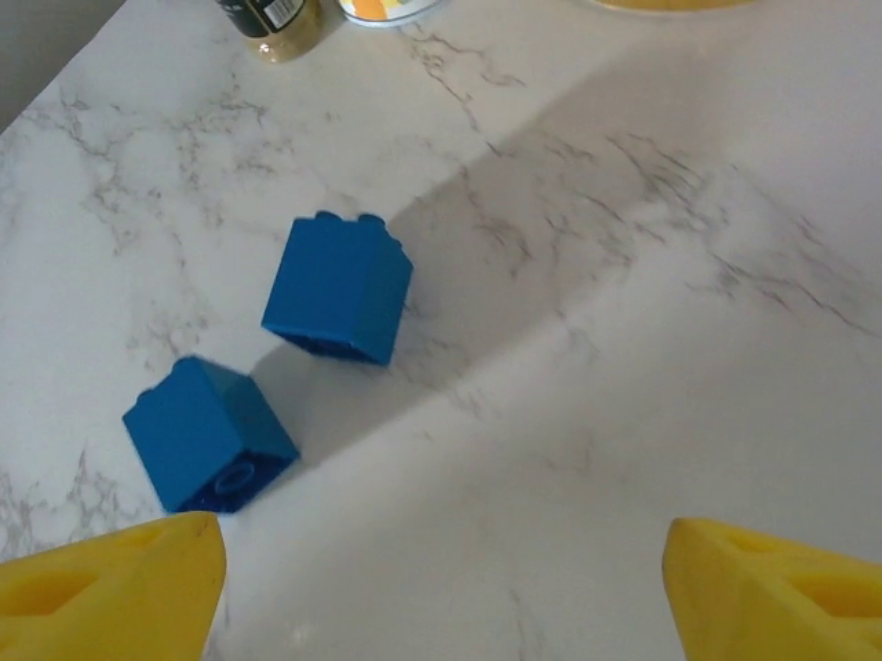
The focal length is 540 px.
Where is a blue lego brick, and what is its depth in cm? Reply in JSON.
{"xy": [210, 439], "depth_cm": 15.9}
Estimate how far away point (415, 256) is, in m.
0.195
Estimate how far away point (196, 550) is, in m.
0.085
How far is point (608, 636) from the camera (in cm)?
14.2
